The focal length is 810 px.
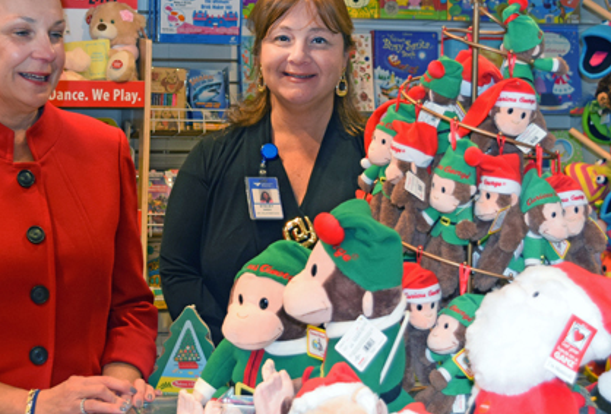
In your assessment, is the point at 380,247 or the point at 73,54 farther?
the point at 73,54

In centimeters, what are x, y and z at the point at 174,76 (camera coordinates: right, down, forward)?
(-55, -55, 335)

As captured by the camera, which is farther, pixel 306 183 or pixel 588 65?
pixel 588 65

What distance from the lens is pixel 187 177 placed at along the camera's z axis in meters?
2.03

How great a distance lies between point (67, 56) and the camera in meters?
3.08

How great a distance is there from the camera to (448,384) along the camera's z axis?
4.42ft

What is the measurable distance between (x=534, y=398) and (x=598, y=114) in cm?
254

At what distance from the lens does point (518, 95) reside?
1.44 m

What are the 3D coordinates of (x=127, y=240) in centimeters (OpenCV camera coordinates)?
(-37, 7, 165)

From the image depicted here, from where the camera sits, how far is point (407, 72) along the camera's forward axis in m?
3.77

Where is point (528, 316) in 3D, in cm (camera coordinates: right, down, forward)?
(30, 15, 109)

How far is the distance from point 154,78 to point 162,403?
2.12 m

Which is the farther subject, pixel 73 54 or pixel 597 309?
pixel 73 54

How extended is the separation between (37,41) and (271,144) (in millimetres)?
729

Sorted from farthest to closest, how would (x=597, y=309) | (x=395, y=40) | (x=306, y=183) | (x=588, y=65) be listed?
(x=395, y=40) > (x=588, y=65) > (x=306, y=183) > (x=597, y=309)

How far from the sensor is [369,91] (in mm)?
3677

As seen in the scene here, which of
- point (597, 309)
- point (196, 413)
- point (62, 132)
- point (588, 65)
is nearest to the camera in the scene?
point (597, 309)

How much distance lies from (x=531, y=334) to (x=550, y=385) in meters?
0.08

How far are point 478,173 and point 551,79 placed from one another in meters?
2.66

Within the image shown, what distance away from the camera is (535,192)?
145 centimetres

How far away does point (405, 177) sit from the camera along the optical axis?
1.51 metres

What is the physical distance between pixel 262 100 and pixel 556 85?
2.32 m

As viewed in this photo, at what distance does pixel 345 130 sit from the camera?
2061mm
